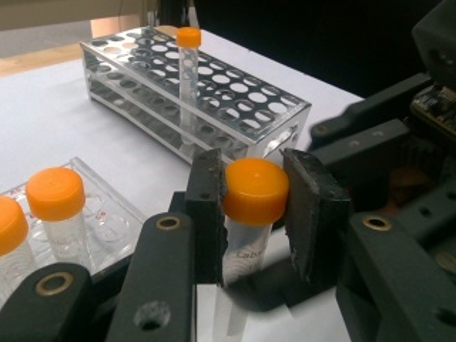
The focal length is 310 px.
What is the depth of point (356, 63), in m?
1.045
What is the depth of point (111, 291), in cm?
6.9
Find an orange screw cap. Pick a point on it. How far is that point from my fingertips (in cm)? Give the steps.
Where the fingertips would meet: at (248, 176), depth ≈ 11.2 cm
Orange screw cap: at (53, 187), depth ≈ 12.0 cm
Ahead = object depth - fingertip depth = 12.0 - 11.2 = 0.8 cm
Right of the fingertips ≈ -7.5 cm
Down from the fingertips ≈ 0.4 cm
Total distance = sqrt(ahead^2 + right^2 + down^2) = sqrt(0.8^2 + (-7.5)^2 + 0.4^2) = 7.6 cm
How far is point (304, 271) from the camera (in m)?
0.086
